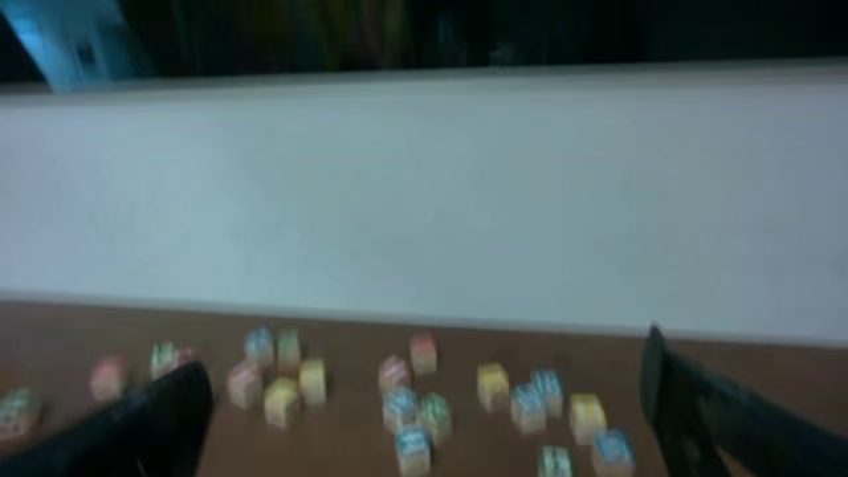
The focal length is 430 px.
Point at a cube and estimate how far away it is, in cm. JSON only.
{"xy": [411, 441], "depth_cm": 43.2}
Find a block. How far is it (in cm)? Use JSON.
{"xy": [587, 418], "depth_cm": 46.0}
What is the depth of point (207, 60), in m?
0.67
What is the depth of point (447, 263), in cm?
66.4
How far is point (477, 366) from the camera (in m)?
0.58
